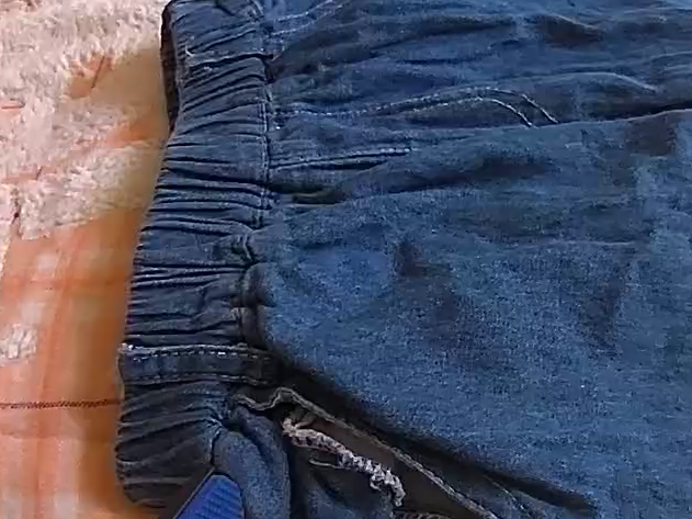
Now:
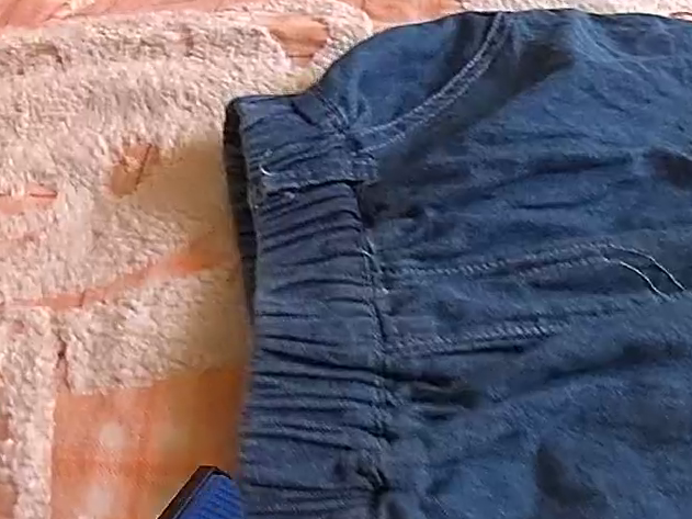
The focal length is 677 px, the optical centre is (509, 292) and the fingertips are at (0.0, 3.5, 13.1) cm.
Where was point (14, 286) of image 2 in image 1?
out of view
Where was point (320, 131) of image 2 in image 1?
[238, 20]
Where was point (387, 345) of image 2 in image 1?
[272, 161]
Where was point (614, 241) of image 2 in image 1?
[490, 85]
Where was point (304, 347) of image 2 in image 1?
[201, 165]
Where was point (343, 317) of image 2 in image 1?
[237, 143]
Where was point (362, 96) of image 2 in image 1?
out of view
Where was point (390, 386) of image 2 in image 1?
[273, 196]
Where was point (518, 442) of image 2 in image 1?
[381, 235]
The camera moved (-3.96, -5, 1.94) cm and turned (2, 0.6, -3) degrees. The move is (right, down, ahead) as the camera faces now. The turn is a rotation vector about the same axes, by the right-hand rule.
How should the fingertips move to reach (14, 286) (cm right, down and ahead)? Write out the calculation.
In image 1: out of view, so can't triangulate
Depth ~ 18.8 cm
Right of the camera ~ -17.1 cm
Down from the camera ~ -0.2 cm
Offset = (right, down, depth) - fingertips = (-17.1, -0.2, 18.8) - (0.0, 3.5, 13.1) = (-17.1, -3.7, 5.7) cm
Would closing now pinch that exact spot? no
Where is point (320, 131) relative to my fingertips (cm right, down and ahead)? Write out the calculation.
In image 1: (238, 20)
Lens distortion: too large to triangulate
Depth ~ 21.9 cm
Right of the camera ~ -6.4 cm
Down from the camera ~ -5.4 cm
Offset = (right, down, depth) - fingertips = (-6.4, -5.4, 21.9) - (0.0, 3.5, 13.1) = (-6.4, -8.9, 8.8) cm
Would closing now pinch that exact spot? no
